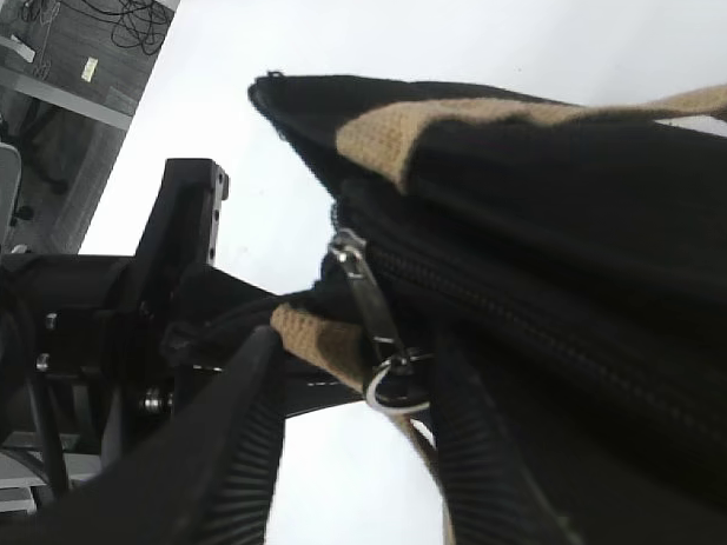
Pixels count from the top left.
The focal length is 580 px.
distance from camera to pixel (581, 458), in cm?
Looks like 7.5 centimeters.
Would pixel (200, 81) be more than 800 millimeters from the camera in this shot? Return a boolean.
False
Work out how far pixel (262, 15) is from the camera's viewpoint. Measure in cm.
Looks like 44.9 centimeters.
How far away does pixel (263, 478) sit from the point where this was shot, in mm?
About 101 millimeters from the camera.
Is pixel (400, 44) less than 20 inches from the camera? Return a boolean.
True
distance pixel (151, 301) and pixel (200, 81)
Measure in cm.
Around 36.4 centimeters, point to point.
